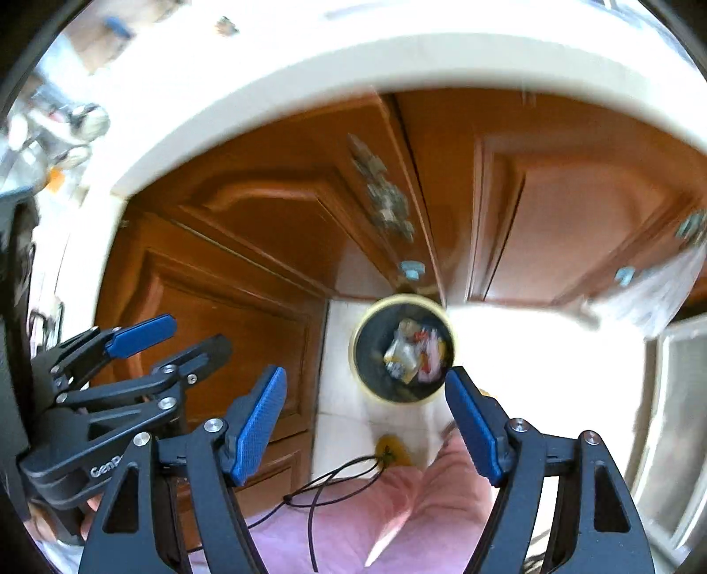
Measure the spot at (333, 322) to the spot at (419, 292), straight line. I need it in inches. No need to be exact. The distance is about 14 in.
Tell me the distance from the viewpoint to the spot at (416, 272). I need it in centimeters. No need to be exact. Estimated at 53 cm.
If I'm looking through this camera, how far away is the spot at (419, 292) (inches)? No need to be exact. The camera is 26 in from the spot at (419, 292).
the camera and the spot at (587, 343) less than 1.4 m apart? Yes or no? yes
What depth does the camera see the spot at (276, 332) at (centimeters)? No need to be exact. Roughly 66 cm.
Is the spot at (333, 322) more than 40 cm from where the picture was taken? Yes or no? yes
